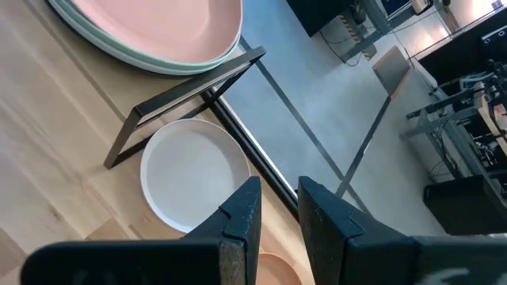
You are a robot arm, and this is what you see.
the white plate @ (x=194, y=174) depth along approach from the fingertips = 0.280 meters
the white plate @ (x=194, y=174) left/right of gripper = left
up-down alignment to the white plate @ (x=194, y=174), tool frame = down: 0.140 meters
